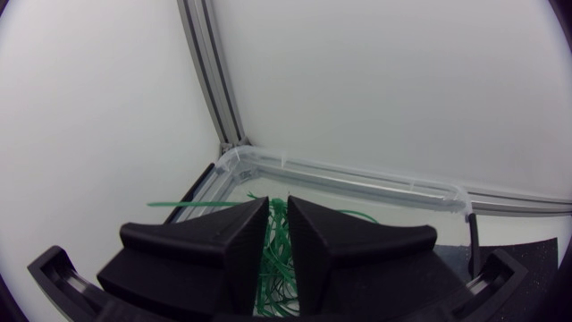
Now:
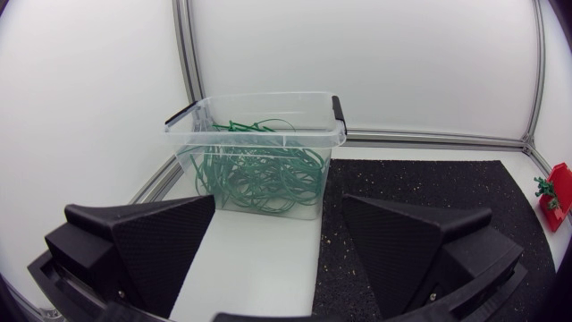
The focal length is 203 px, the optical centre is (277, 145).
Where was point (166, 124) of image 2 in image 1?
hidden
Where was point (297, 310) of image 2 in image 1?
out of view
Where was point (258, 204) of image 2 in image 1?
out of view
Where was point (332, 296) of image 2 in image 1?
out of view
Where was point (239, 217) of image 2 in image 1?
out of view
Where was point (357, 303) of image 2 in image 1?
out of view
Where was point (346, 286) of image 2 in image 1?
out of view
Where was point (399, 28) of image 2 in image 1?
out of view
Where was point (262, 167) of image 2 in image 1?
out of view
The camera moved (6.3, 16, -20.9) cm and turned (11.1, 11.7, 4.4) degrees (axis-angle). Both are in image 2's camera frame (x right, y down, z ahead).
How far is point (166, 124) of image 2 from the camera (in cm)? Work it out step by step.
Match in image 1: hidden, so can't triangulate
Depth: about 31.0 cm
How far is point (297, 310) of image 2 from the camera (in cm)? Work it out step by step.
Match in image 1: out of view, so can't triangulate
Depth: about 19.4 cm
